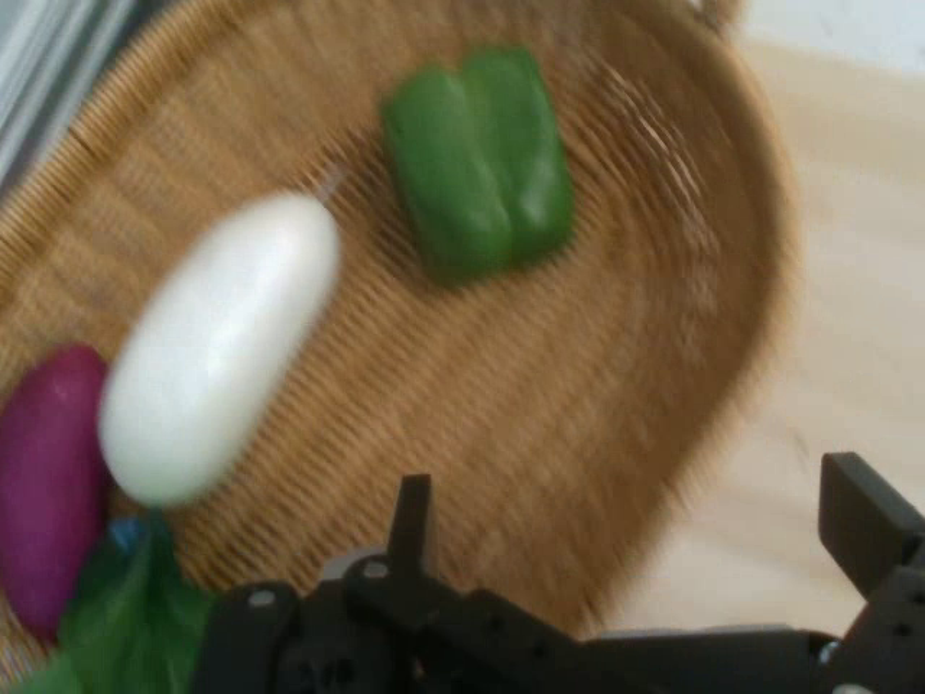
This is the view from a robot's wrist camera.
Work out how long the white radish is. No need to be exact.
around 13 cm
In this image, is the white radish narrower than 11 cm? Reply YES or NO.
YES
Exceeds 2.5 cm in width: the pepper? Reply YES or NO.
YES
